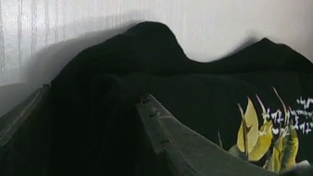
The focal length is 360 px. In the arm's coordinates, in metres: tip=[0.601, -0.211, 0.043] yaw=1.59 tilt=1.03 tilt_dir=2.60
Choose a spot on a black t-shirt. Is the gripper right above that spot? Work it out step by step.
Black t-shirt: pixel (175, 72)
Going straight down, the gripper lands at: (87, 103)
Offset right in the picture ≈ 0.064 m
Offset up in the picture ≈ 0.008 m
Picture right, in the arm's axes = (cos(yaw), sin(yaw)) = (cos(1.59), sin(1.59)) = (-0.019, 1.000)
Picture up, in the arm's axes = (-sin(yaw), cos(yaw)) = (-1.000, -0.019)
Move = offset right × picture right + offset up × picture up = 0.064 × (-0.019, 1.000) + 0.008 × (-1.000, -0.019) = (-0.009, 0.064) m
Goal = tip + move = (0.601, -0.211) + (-0.009, 0.064) = (0.592, -0.147) m
Length of the move = √((-0.009)² + 0.064²) = 0.065 m
Lined up (within 0.02 m)? 0.065 ≥ 0.02, so no
